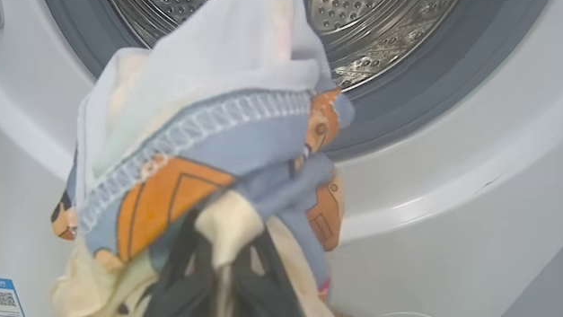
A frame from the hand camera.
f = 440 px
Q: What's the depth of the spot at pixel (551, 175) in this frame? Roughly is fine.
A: 36 cm
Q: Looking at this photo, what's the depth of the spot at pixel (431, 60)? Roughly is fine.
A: 33 cm
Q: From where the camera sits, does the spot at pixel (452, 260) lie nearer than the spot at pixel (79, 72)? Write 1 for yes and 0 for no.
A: 0
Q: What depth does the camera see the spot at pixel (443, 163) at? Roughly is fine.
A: 36 cm
